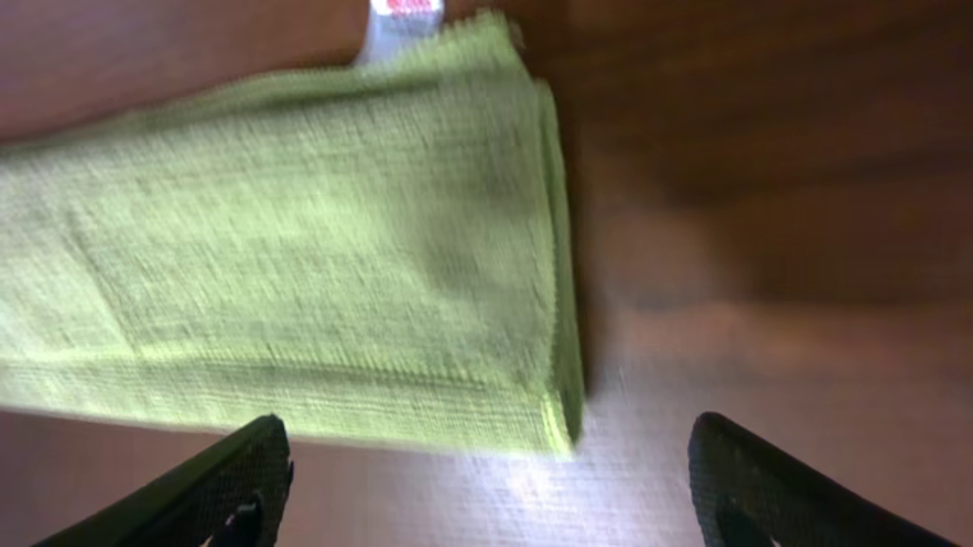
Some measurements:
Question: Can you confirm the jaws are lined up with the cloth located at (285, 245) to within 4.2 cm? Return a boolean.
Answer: False

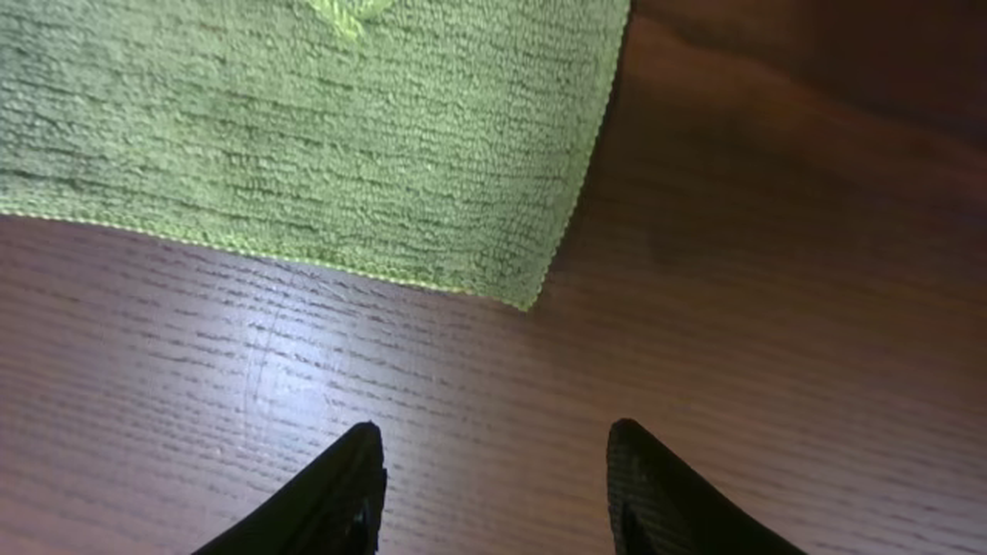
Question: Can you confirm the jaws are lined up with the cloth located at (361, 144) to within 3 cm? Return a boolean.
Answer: False

